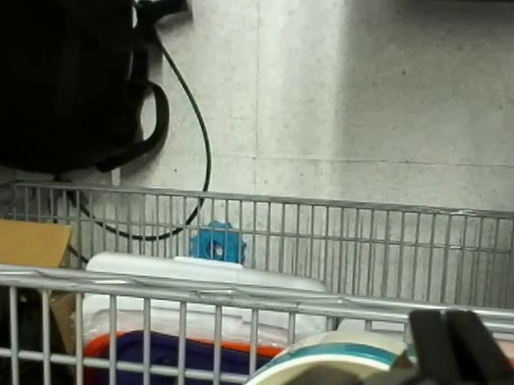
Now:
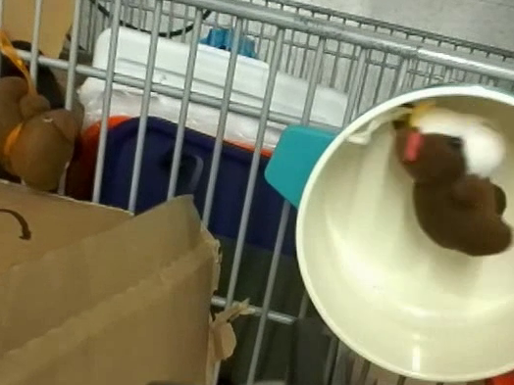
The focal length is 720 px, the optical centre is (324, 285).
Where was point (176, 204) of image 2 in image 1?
out of view
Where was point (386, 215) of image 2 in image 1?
out of view
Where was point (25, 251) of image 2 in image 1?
out of view
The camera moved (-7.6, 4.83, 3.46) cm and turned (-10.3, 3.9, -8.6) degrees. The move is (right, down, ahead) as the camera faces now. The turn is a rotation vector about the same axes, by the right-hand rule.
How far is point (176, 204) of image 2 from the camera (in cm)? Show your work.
In image 1: out of view, so can't triangulate
Depth ≈ 34.7 cm
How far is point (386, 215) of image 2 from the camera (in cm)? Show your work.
In image 1: out of view, so can't triangulate
Depth ≈ 32.4 cm
